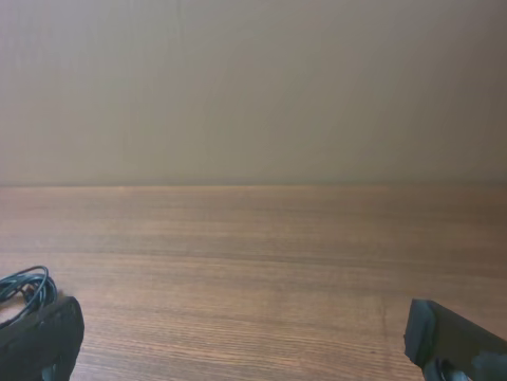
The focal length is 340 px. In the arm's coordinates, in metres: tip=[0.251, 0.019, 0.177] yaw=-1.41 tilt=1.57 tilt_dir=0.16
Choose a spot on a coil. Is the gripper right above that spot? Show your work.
Coil: pixel (3, 300)
Spot straight below the gripper: below the picture
Gap right in the picture ≈ -0.305 m
Gap up in the picture ≈ 0.234 m
Picture right, in the arm's axes = (cos(yaw), sin(yaw)) = (cos(-1.41), sin(-1.41)) = (0.160, -0.987)
Picture up, in the arm's axes = (-sin(yaw), cos(yaw)) = (0.987, 0.160)
Move = gap right × picture right + gap up × picture up = -0.305 × (0.160, -0.987) + 0.234 × (0.987, 0.160) = (0.182, 0.338) m
Target = tip + move = (0.251, 0.019) + (0.182, 0.338) = (0.433, 0.357) m
Distance to move = √(0.182² + 0.338²) = 0.384 m
Lined up (within 0.02 m)? 0.384 ≥ 0.02, so no
